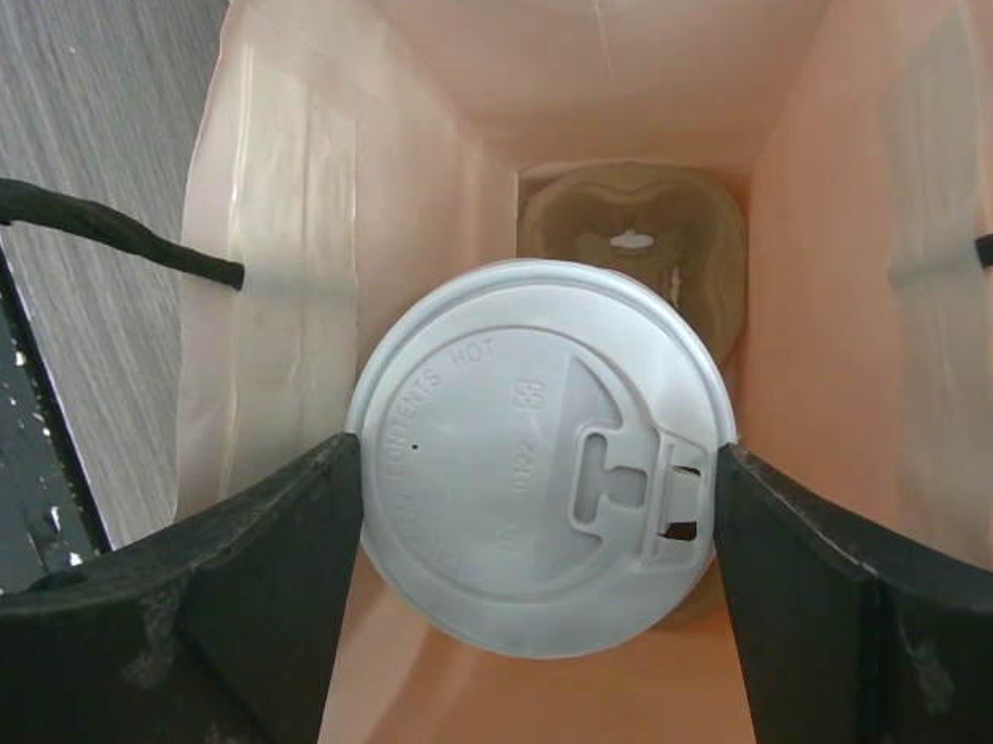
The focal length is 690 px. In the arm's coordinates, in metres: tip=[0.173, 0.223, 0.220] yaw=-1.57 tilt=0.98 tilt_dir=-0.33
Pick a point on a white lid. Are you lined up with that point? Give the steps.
White lid: at (542, 413)
Spot straight below the gripper: (537, 453)
Offset right in the image ≈ -0.001 m
Offset up in the image ≈ 0.009 m
Image right, in the arm's axes = (cos(yaw), sin(yaw)) = (cos(-1.57), sin(-1.57)) = (0.001, -1.000)
Image up, in the arm's axes = (-sin(yaw), cos(yaw)) = (1.000, 0.001)
Move = offset right × image right + offset up × image up = -0.001 × (0.001, -1.000) + 0.009 × (1.000, 0.001) = (0.009, 0.001) m
Target = tip + move = (0.173, 0.223) + (0.009, 0.001) = (0.182, 0.224) m
Distance to move = √(0.009² + 0.001²) = 0.009 m
Lined up (within 0.02 m)? 0.009 < 0.02, so yes
